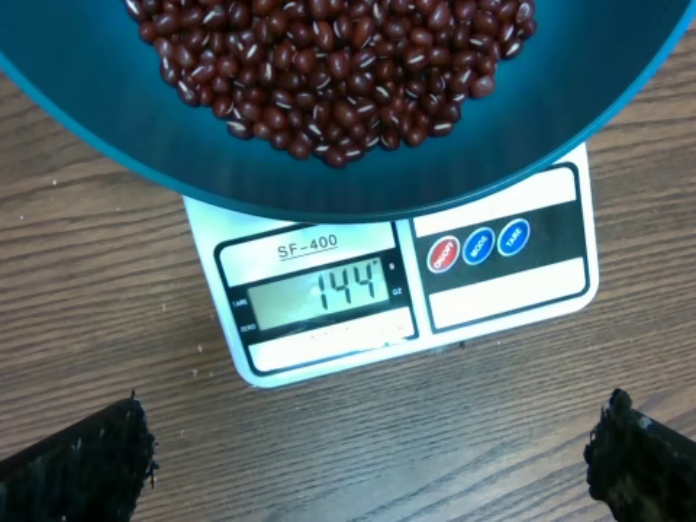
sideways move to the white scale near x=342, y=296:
left by 0.6 inches
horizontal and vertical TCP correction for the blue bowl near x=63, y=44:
left by 2.9 inches / up by 2.8 inches
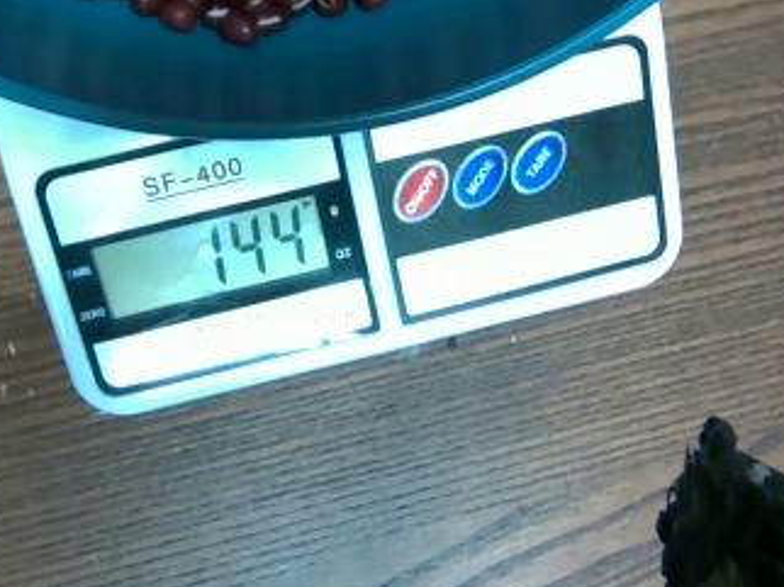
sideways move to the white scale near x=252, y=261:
left by 0.6 inches
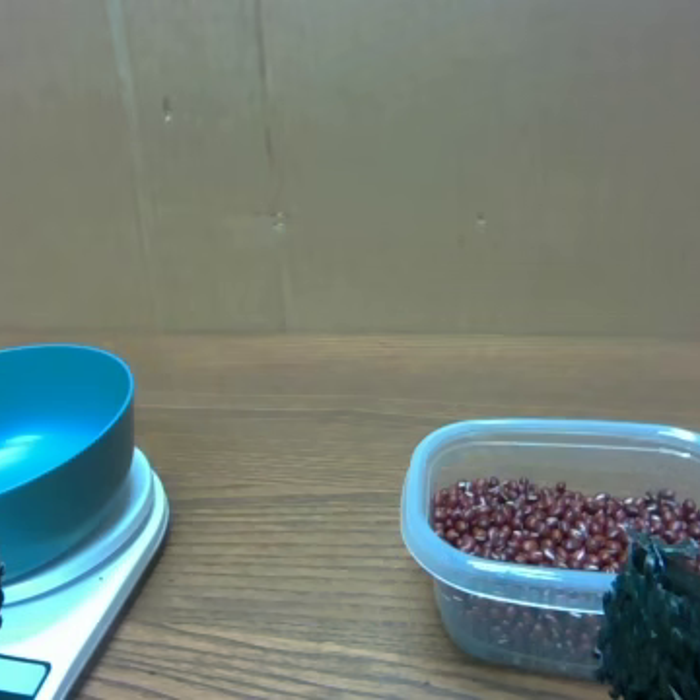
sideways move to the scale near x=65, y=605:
left by 4.9 inches
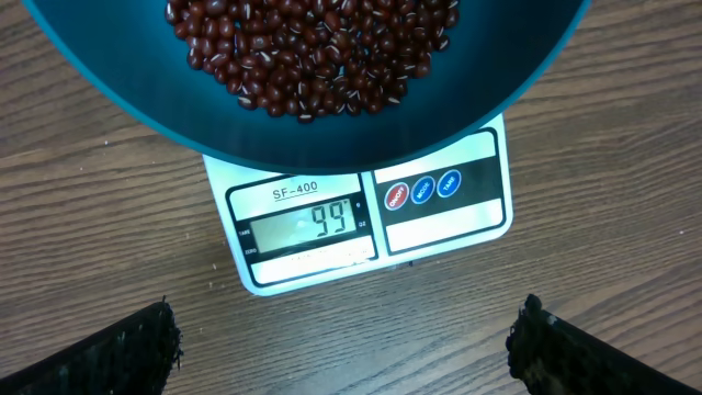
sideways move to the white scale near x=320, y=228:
left by 0.6 inches
